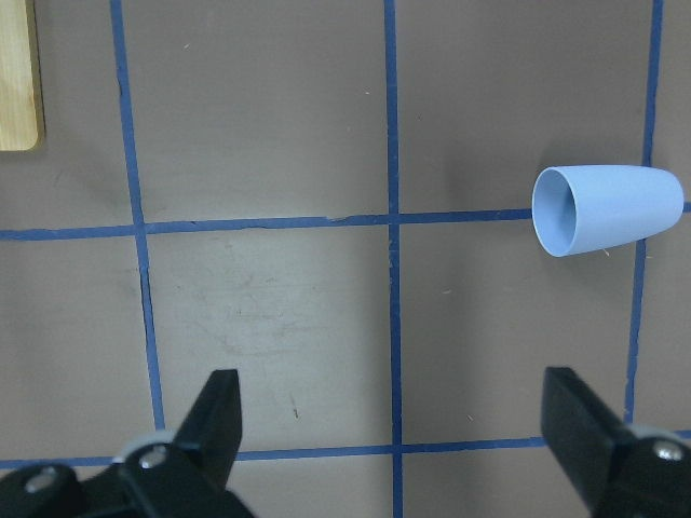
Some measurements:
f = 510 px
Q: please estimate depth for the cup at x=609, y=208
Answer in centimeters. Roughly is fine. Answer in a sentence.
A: Looking through the camera, the cup at x=609, y=208 is about 41 centimeters away.
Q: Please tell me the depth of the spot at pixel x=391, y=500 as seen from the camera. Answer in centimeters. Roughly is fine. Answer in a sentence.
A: The estimated depth of the spot at pixel x=391, y=500 from the camera is 53 centimeters.
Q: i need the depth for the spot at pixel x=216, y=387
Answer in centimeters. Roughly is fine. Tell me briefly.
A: The depth of the spot at pixel x=216, y=387 is 13 centimeters.
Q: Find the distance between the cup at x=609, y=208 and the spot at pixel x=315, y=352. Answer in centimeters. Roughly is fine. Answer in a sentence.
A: Measured point to point, the cup at x=609, y=208 and the spot at pixel x=315, y=352 are 29 centimeters apart.
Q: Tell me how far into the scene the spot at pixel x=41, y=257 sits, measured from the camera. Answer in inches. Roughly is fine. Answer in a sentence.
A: In camera coordinates, the spot at pixel x=41, y=257 has a depth of 19 inches.
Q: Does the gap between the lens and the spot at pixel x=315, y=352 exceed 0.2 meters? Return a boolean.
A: True
